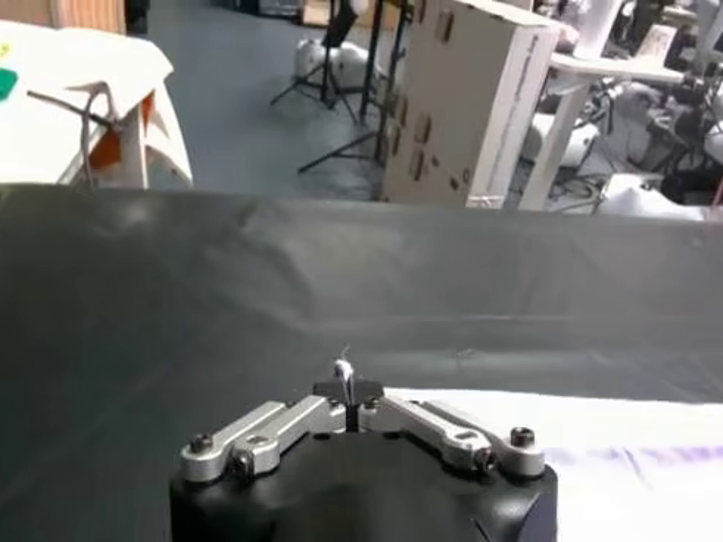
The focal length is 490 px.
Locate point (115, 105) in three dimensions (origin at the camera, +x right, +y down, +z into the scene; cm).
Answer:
(-32.6, -21.9, 61.6)

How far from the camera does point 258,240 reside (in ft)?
1.26

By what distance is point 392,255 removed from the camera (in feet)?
1.30

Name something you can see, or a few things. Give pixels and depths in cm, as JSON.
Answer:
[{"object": "shirt", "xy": [622, 449], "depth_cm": 27.7}]

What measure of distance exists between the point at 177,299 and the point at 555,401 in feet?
0.81

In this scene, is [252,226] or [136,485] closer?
[136,485]

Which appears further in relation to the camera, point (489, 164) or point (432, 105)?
point (432, 105)

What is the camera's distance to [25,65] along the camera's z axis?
63.6 centimetres

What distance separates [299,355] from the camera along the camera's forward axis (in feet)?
0.97

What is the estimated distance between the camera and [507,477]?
0.16m

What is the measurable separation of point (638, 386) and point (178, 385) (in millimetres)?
287

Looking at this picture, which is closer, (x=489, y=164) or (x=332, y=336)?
(x=332, y=336)

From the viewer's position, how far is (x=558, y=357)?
0.33 m

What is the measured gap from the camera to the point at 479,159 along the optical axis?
123.8 cm

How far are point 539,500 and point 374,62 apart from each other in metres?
3.34

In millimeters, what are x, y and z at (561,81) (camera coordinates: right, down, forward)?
(506, -480, 1261)

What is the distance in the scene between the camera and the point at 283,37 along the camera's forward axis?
15.435 feet

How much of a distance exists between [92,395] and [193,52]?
165.88 inches
